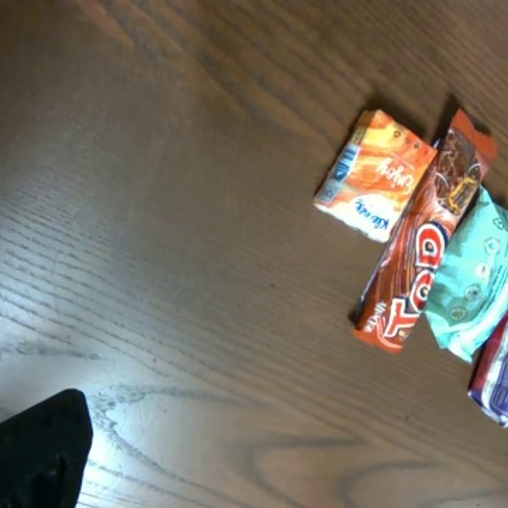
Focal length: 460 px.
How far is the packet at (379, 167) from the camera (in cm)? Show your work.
True size ~ 7.1 cm
Edge pixels: (348, 223), (402, 126)
Apparent size = sqrt((402 - 348)**2 + (223 - 126)**2) = 111 px
Distance = focal length * true size / apparent size = 460 * 7.1 / 111 = 29.4 cm
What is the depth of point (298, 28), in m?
0.287
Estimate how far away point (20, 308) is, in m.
0.278
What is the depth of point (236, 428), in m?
0.343
